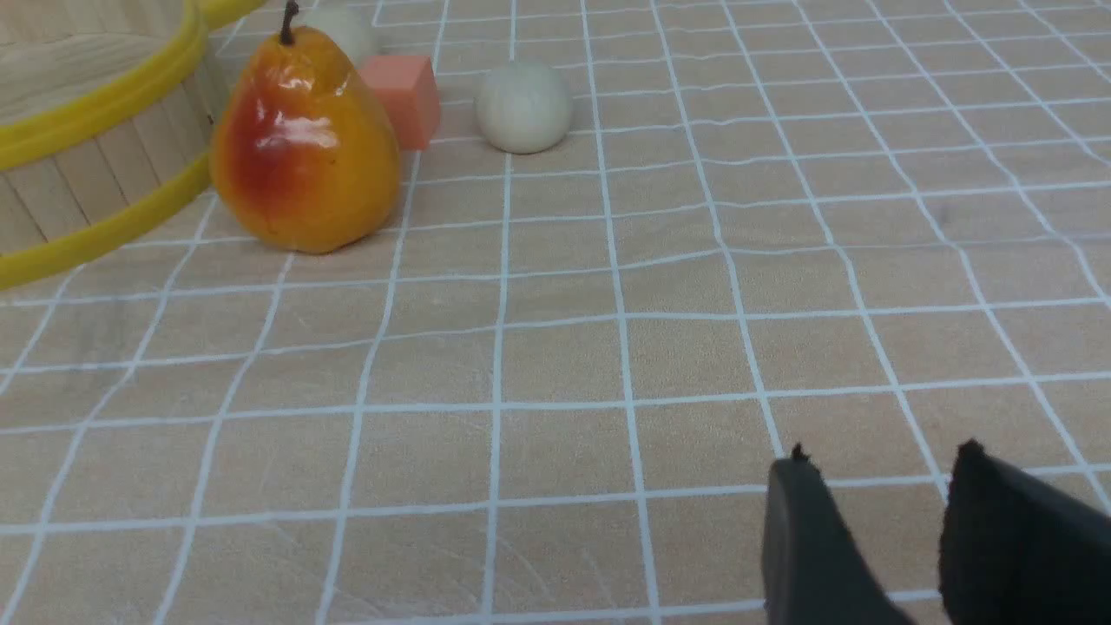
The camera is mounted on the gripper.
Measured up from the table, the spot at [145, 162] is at 29 millimeters.
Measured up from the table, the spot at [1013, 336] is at 0 millimeters.
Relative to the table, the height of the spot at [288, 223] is 25 millimeters.
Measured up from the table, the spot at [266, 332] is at 0 millimeters.
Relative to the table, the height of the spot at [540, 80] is 31 millimeters.
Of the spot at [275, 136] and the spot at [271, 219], the spot at [271, 219] is lower.
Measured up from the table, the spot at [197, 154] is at 17 millimeters.
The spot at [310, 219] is 27 millimeters above the table.
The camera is 223 millimeters above the table.
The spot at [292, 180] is 45 millimeters above the table.
